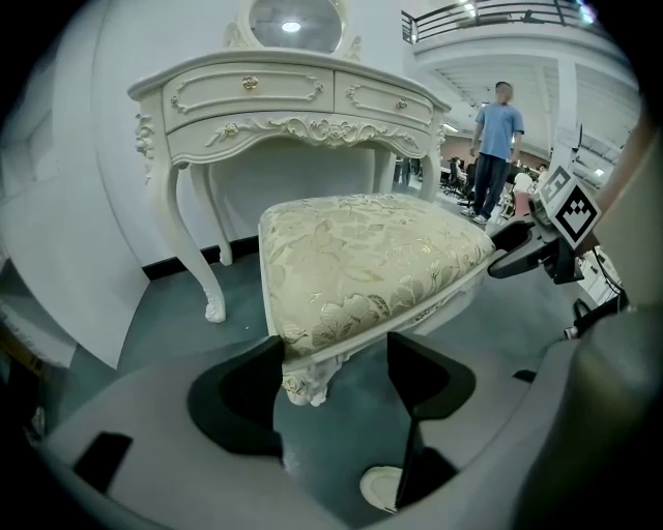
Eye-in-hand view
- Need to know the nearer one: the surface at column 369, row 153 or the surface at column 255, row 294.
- The surface at column 255, row 294, I think.
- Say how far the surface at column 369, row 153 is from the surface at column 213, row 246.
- About 91.1 centimetres, straight-line.
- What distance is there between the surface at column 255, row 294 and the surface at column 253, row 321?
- About 11.9 centimetres.
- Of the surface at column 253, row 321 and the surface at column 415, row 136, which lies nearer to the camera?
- I'd say the surface at column 415, row 136.
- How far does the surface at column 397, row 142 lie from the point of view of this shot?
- The surface at column 397, row 142 sits about 36.2 centimetres away.
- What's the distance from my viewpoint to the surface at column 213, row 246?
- Roughly 65.6 centimetres.
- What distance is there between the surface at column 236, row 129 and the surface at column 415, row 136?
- 46.2 centimetres
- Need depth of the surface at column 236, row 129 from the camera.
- Around 19.4 centimetres.
